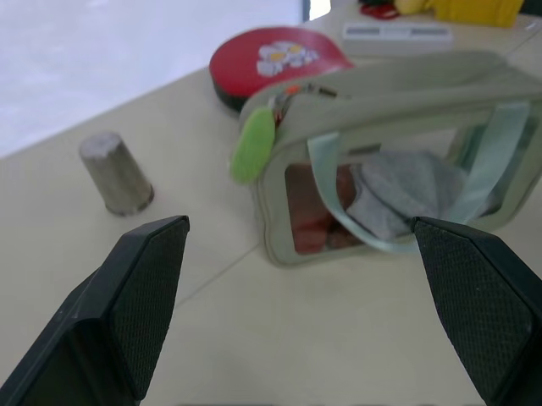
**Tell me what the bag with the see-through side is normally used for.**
Carrying and storing small belongings

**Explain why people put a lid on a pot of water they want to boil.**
A lid traps heat and steam, so the water boils faster.

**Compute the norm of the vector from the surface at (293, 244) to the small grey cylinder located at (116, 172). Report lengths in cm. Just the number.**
21.3

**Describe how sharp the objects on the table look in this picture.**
The objects on the table look soft and slightly out of focus.

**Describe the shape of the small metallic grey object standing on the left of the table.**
It is a short, upright cylinder with a flat top.

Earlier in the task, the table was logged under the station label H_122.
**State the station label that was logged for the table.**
The table's station label was logged as H_122.

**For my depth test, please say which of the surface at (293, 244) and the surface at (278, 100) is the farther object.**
surface at (293, 244)

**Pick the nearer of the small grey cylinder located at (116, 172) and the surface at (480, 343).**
surface at (480, 343)

